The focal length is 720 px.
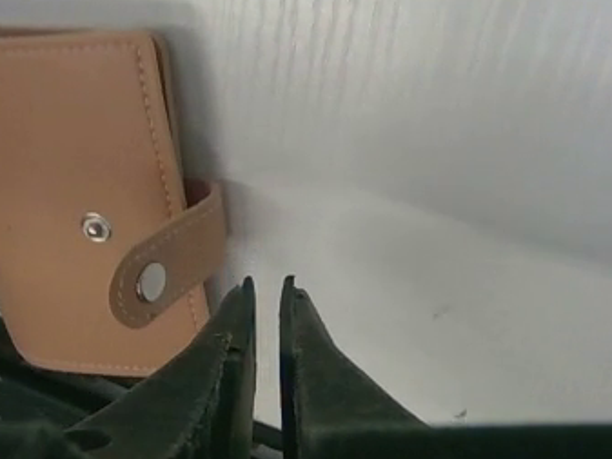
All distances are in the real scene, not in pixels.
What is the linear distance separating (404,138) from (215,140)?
0.051 meters

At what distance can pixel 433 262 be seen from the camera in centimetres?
18.4

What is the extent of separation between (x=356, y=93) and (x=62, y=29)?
0.267 ft

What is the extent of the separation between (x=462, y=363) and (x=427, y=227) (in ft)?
0.143

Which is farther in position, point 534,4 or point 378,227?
point 378,227

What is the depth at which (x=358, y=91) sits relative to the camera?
167 millimetres

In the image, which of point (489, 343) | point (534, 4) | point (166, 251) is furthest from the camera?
point (489, 343)

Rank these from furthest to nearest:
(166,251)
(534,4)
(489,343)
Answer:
(489,343), (166,251), (534,4)

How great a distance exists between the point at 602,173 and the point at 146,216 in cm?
11.1

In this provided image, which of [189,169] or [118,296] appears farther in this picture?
[189,169]

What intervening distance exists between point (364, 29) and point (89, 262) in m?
0.099

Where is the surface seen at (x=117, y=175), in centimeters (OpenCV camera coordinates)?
(-4.8, -1.4, 18.1)

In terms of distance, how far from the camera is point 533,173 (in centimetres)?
16.3

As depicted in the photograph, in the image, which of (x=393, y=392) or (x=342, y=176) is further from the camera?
(x=393, y=392)

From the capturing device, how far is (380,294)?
0.195 m

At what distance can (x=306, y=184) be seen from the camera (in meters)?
0.185

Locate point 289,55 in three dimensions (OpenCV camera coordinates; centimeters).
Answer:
(-0.4, -4.2, 16.8)

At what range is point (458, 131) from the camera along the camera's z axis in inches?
6.46

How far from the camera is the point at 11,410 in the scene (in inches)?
11.33

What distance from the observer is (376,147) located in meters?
0.173

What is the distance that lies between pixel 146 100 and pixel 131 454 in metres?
0.112

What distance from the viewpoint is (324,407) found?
3.40 inches

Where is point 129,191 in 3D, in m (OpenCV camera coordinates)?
(-0.045, -0.010, 0.182)
